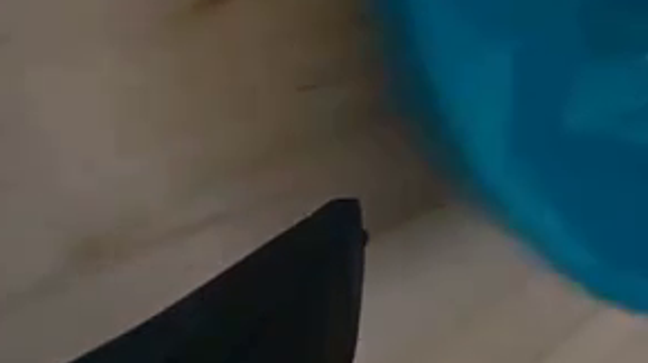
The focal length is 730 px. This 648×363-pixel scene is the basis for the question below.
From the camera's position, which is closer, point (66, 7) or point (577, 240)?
point (577, 240)

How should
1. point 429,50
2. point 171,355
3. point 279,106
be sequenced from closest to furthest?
point 171,355
point 429,50
point 279,106

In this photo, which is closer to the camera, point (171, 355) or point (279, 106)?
point (171, 355)

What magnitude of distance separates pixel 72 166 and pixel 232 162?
1.26 inches

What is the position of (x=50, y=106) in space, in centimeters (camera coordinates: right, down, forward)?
(-5.1, -1.5, 15.2)

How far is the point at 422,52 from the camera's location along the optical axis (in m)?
0.121

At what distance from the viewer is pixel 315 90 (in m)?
0.180

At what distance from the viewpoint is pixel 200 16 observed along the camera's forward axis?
16.6 cm

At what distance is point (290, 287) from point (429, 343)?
12.6 centimetres

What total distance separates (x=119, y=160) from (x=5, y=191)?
2.0 centimetres

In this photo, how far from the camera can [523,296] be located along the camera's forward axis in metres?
0.212

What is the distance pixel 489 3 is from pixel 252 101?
0.240 ft

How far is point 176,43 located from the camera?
0.163 m

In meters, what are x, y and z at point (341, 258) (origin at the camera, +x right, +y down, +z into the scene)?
(0.003, 0.009, 0.094)

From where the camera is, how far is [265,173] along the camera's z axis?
17.3 cm

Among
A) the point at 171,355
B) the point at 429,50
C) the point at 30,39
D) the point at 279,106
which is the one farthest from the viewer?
the point at 279,106

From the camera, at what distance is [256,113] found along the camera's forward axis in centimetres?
17.2

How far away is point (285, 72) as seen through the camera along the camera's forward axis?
0.176 meters

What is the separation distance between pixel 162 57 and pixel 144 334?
103mm

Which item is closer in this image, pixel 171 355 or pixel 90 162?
pixel 171 355

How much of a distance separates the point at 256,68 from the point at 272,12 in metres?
0.014

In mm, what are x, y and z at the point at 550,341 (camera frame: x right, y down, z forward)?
(69, 49, 217)

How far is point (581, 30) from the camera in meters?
0.208
